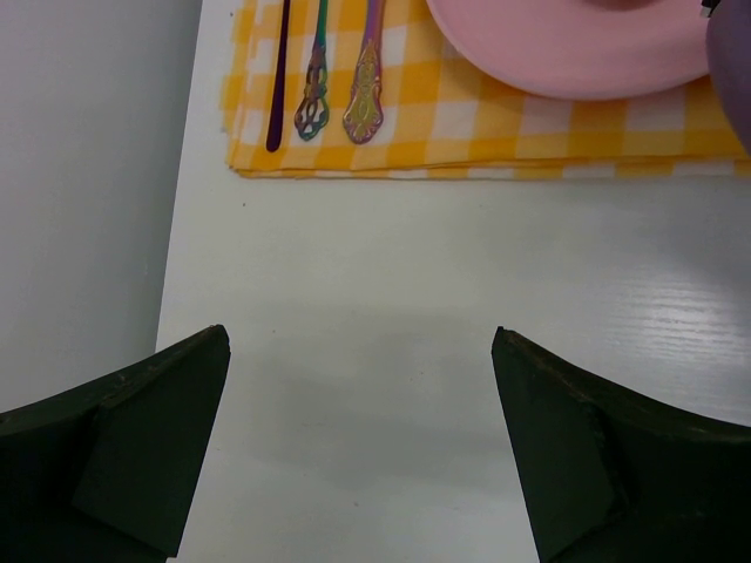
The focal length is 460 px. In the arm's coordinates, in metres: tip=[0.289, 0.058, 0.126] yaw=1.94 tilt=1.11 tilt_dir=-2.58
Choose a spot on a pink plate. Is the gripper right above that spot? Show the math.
Pink plate: pixel (572, 49)
Spot straight below the gripper: (445, 353)
Error right in the image ≈ 0.081 m
Error up in the image ≈ 0.156 m
Image right, in the arm's axes = (cos(yaw), sin(yaw)) = (cos(1.94), sin(1.94)) = (-0.361, 0.933)
Image up, in the arm's axes = (-sin(yaw), cos(yaw)) = (-0.933, -0.361)
Move = error right * image right + error up * image up = 0.081 * (-0.361, 0.933) + 0.156 * (-0.933, -0.361) = (-0.175, 0.019) m
New position = tip + move = (0.289, 0.058) + (-0.175, 0.019) = (0.114, 0.077) m
Distance to move = sqrt((-0.175)^2 + 0.019^2) = 0.176 m
Lined up (within 0.02 m)? 0.176 >= 0.02, so no
